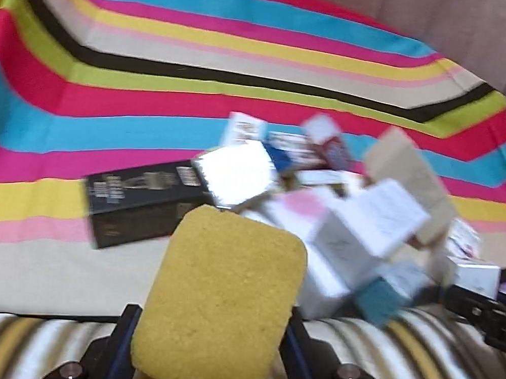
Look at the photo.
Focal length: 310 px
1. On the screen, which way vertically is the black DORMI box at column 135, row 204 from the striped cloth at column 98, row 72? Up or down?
down
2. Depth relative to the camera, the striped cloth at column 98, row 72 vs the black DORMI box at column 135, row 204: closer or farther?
farther
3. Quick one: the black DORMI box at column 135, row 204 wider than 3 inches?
nope
